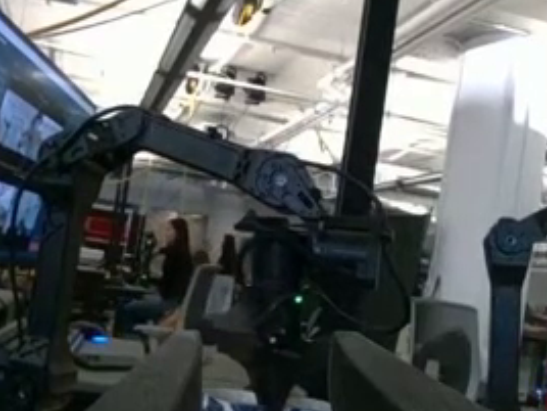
the spot at pixel (305, 334) range from camera:
0.66 m.
depth at the spot at pixel (462, 7):
3.47 m.
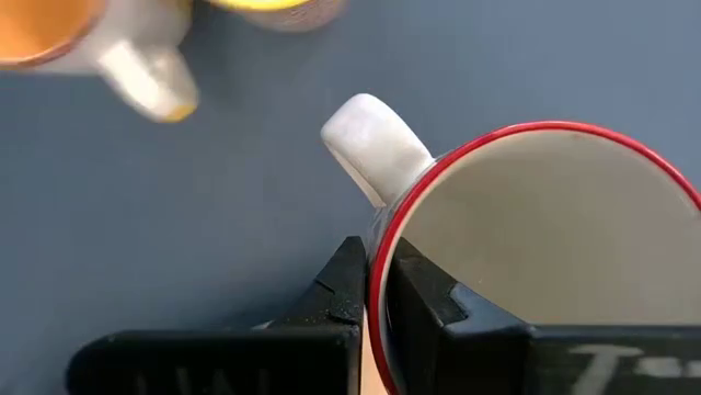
the spot at pixel (104, 89) range from camera:
0.23 m.
depth at the spot at pixel (529, 32):
0.23 m.
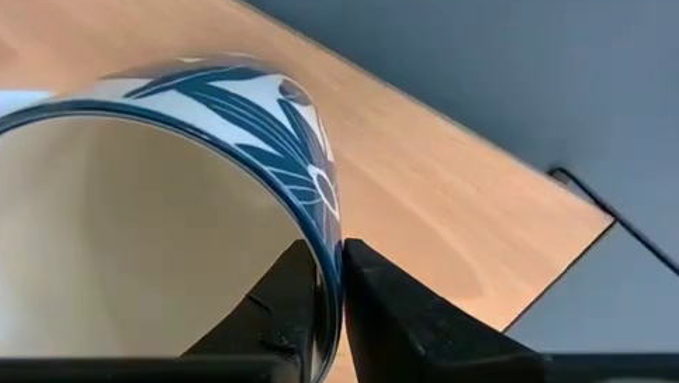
the spot at pixel (501, 273) range from camera:
0.23 m.
depth at the spot at pixel (522, 99):
0.24 m.
